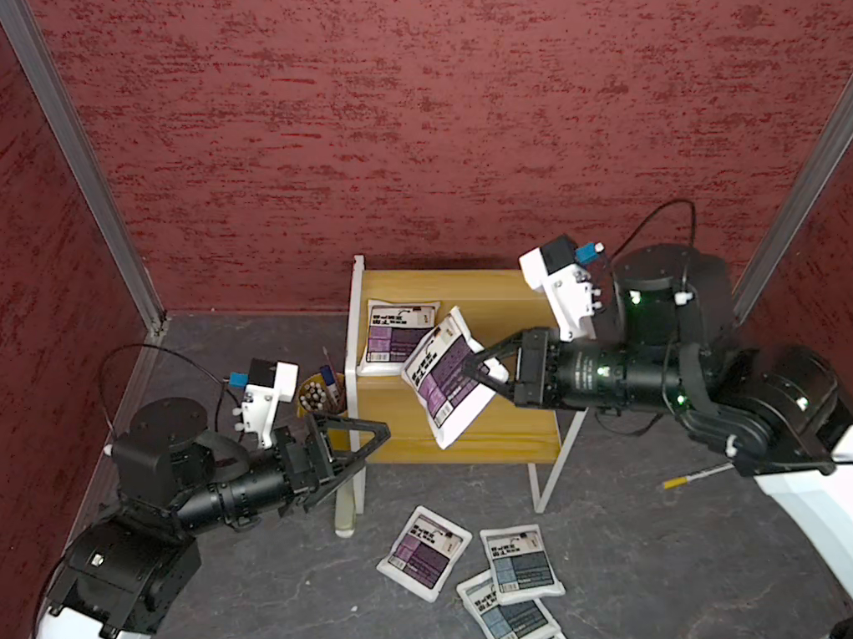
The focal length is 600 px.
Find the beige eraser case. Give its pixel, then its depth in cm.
(345, 499), 92.8 cm
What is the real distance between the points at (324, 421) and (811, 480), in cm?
36.3
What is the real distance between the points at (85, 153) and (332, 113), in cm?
40.4
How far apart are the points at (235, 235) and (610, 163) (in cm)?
67.2
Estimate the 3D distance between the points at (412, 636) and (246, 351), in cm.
63.4
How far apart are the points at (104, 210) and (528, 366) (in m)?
0.877
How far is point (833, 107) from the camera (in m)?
0.933
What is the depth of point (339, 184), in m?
1.028
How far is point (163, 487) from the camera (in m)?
0.456
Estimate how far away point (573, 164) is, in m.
1.001
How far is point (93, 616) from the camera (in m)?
0.435
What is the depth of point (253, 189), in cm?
104.6
